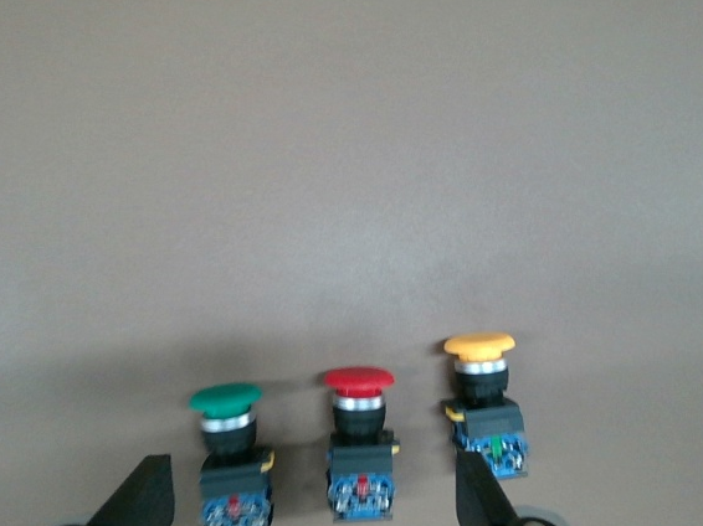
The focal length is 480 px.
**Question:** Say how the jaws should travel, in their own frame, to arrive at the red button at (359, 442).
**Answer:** Right: 1.9 centimetres / down: 3.5 centimetres / forward: 9.1 centimetres.

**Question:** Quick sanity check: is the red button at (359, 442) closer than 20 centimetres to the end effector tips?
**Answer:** Yes.

